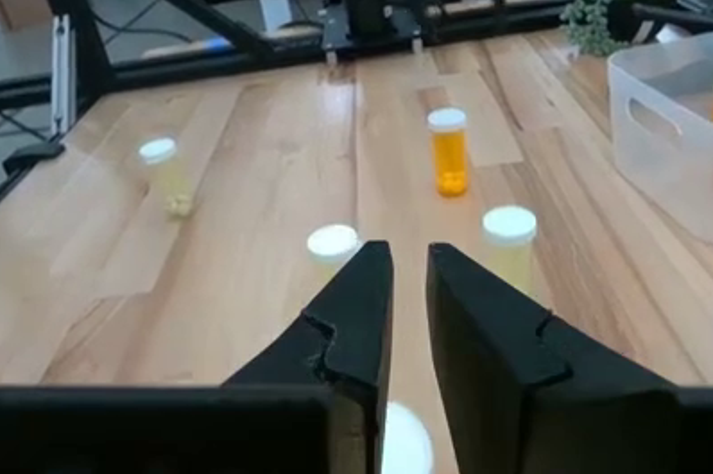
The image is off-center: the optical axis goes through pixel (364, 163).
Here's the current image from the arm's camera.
Prompt: so where's the bottle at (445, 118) relative to the camera? x, y, z please, in inches, axes x right, y up, z backward.
Response: 2.2, 1.2, -15.9

